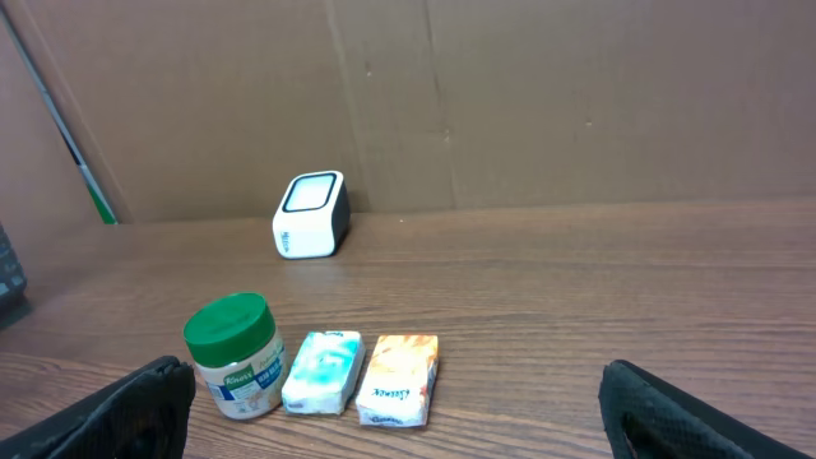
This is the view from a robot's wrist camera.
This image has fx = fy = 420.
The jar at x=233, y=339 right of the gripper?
No.
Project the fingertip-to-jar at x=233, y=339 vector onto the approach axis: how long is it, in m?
Around 0.171 m.
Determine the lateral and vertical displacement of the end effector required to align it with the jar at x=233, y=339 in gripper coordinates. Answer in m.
Left 0.128 m and down 0.132 m.
